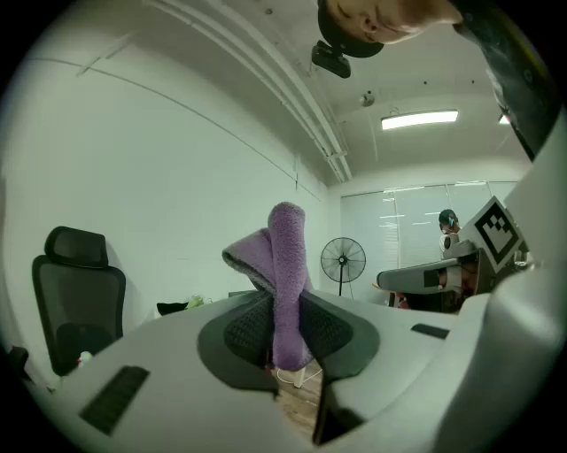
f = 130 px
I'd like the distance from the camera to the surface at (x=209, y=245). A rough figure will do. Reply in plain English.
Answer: Roughly 0.87 m.
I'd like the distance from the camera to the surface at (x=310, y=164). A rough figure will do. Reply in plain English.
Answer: Roughly 2.26 m.
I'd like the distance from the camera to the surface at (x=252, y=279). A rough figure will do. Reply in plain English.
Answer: Roughly 0.10 m.
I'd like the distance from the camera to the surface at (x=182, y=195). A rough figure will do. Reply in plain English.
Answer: Roughly 0.73 m.
